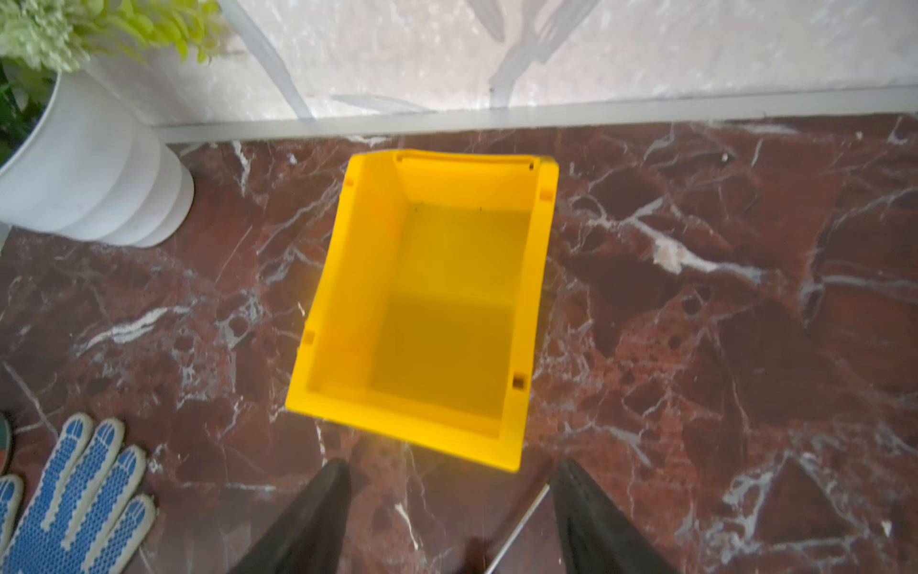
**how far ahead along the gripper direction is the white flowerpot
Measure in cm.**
Close to 18.7 centimeters.

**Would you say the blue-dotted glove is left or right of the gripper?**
Left for the blue-dotted glove.

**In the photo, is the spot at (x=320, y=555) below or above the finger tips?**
The spot at (x=320, y=555) appears below the finger tips in the photo.

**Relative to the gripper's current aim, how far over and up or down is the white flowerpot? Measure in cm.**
You'd go 25.8 centimeters to the left and 4.5 centimeters up.

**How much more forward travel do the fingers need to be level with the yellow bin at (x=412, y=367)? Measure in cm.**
Around 12.4 centimeters forward.

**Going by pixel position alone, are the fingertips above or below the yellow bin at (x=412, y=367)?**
In the picture, the fingertips are below the yellow bin at (x=412, y=367).

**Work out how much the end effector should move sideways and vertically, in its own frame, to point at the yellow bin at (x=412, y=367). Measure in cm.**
The sideways and vertical offset from the gripper's axis to the yellow bin at (x=412, y=367) is 2.3 centimeters to the left and 6.7 centimeters down.

